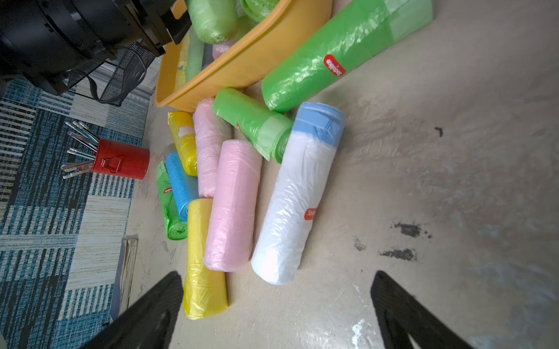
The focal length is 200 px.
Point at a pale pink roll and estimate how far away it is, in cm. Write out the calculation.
Location: (231, 218)
Edges: (213, 203), (255, 209)
Span in pixels = √((255 - 213)² + (209 - 203)²) = 42 px
Real span ≈ 4.9 cm
Distance from the camera = focal length × real span / span in pixels = 200 × 4.9 / 42 = 23.3 cm
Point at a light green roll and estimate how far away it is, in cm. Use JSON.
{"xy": [175, 227], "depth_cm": 31.2}
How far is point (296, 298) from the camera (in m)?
0.190
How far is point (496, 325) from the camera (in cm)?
10.8
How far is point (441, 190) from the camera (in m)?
0.134
